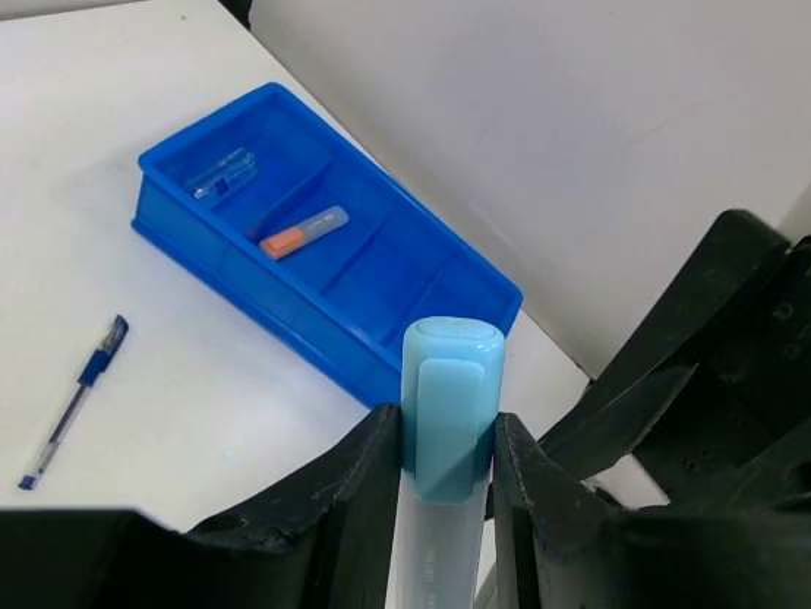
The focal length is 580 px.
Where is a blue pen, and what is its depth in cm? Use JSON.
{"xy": [106, 352], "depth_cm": 44.7}
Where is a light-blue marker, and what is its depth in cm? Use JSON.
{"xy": [454, 355], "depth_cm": 13.3}
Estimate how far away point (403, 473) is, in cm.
14.8
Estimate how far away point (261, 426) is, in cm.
49.9
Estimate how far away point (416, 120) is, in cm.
75.1
